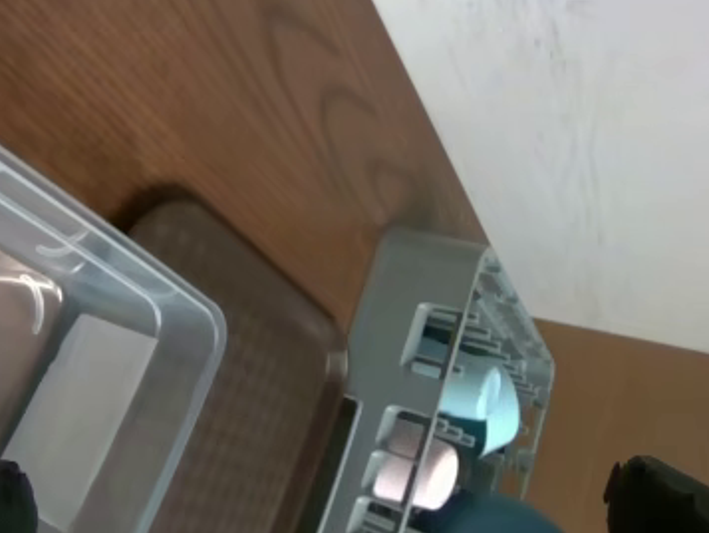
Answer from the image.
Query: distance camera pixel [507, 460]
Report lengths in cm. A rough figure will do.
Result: ~94 cm
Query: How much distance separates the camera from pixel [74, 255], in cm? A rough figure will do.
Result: ~27 cm
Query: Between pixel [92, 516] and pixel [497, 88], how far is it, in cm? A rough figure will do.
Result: ~49 cm
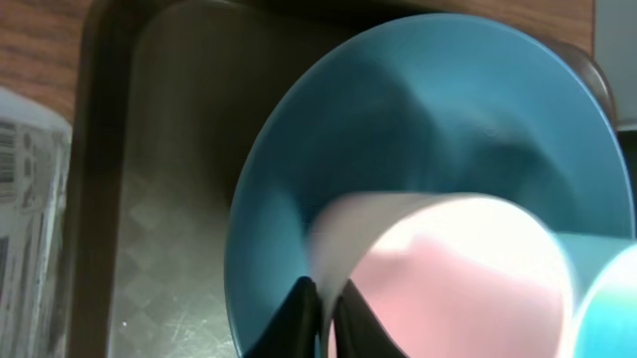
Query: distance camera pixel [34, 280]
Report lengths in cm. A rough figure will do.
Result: ~11 cm
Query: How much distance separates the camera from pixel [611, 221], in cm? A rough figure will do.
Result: ~17 cm
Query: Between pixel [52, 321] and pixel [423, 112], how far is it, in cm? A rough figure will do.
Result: ~19 cm
